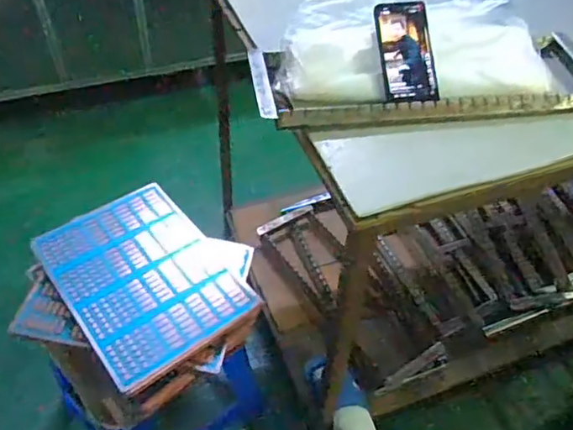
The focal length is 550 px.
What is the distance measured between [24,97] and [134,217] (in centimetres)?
107.2

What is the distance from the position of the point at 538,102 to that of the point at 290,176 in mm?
882

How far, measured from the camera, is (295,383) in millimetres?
1315

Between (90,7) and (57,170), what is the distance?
0.550 metres

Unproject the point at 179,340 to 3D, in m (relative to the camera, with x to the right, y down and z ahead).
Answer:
(-0.163, 0.191, 0.837)

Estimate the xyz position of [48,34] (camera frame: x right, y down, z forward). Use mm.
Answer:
(-773, -588, 1761)

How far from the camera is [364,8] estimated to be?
83.1 cm

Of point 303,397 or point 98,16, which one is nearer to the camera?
point 303,397

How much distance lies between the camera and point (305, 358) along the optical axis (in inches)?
51.64

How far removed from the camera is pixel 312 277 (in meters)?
1.427

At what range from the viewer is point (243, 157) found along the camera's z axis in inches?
64.57

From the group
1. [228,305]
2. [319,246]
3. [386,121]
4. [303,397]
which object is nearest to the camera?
[386,121]

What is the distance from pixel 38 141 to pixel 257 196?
77.2 centimetres

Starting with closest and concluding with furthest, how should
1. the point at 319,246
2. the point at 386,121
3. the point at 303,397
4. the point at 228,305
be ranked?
the point at 386,121 → the point at 228,305 → the point at 303,397 → the point at 319,246

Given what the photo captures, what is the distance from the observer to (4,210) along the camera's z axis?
69.44 inches

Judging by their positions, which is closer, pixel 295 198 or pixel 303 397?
pixel 303 397

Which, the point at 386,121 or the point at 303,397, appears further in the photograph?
the point at 303,397

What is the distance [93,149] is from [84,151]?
1.17 inches

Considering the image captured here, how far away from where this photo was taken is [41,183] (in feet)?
5.937

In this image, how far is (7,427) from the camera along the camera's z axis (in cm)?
154.5

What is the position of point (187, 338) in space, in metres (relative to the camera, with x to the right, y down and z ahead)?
(-0.151, 0.188, 0.840)

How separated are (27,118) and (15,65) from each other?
0.171m

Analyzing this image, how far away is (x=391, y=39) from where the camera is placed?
32.19 inches
